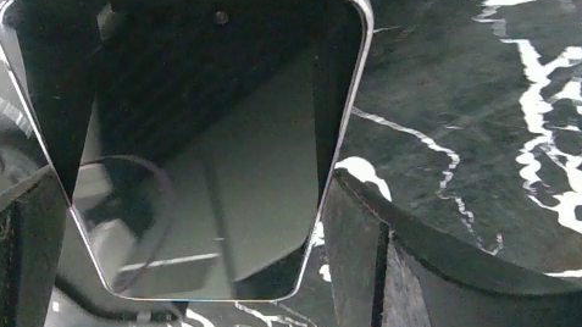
fingertips → the phone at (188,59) - 5.3 cm
